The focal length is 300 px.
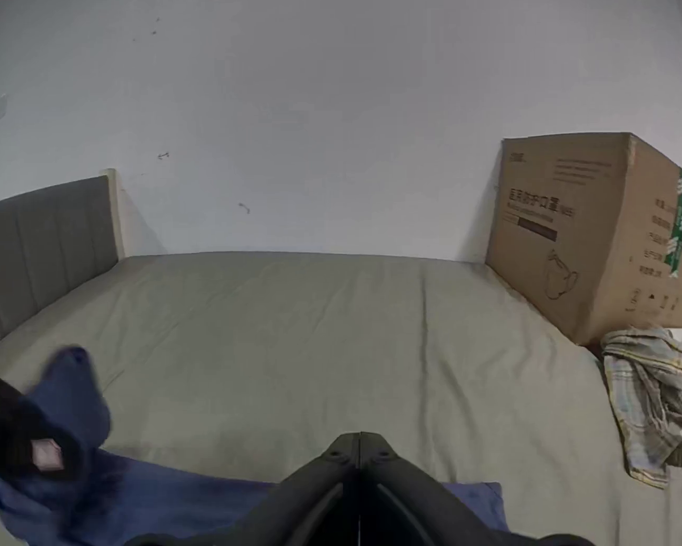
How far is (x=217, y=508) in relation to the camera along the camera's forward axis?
20.9 centimetres

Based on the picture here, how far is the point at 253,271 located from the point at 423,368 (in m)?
0.60

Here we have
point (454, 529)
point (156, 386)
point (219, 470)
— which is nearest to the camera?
point (454, 529)

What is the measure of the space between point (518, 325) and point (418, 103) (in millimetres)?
787

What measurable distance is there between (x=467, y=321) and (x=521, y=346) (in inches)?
5.28

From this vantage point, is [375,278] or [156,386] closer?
[156,386]

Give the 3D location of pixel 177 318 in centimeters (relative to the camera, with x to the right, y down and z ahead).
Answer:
(-35.6, 8.8, 58.3)

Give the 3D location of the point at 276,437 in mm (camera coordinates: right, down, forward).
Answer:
(-80, 193, 314)

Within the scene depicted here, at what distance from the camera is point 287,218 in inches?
41.56

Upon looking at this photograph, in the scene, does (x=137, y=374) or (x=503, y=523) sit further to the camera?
(x=137, y=374)

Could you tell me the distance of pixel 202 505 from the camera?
0.21m

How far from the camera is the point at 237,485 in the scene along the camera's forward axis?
0.24 meters

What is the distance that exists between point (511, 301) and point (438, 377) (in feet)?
1.46

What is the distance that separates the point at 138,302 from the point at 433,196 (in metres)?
0.99

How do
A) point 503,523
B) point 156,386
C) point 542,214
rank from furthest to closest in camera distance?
1. point 542,214
2. point 156,386
3. point 503,523

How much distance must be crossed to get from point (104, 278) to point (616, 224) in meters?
1.45

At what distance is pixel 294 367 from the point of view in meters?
0.45

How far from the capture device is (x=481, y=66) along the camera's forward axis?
850 millimetres

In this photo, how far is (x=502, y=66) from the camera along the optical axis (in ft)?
2.75

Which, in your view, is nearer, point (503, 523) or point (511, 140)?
point (503, 523)

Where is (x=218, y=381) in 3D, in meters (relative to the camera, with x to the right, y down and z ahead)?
(-0.186, 0.157, 0.404)

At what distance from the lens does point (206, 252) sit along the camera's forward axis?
1.07 meters

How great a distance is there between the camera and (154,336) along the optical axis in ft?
1.68
